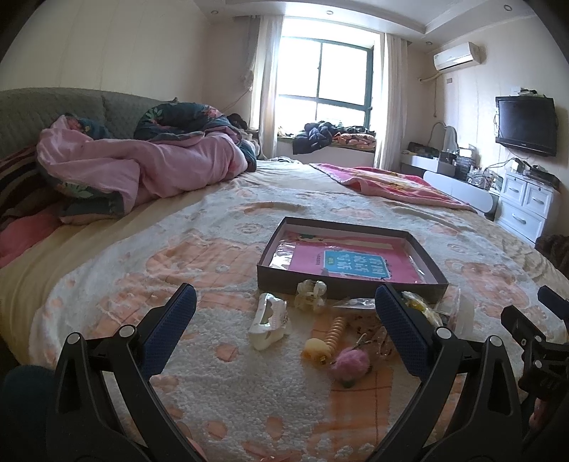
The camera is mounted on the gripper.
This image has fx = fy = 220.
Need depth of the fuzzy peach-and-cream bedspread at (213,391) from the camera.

That's 5.9 in.

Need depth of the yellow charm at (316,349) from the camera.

That's 7.6 in.

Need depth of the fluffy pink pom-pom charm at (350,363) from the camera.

That's 6.6 in.

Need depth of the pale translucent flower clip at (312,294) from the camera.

That's 10.4 in.

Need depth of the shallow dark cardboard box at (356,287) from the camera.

That's 11.1 in.

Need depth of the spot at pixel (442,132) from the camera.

That's 89.6 in.

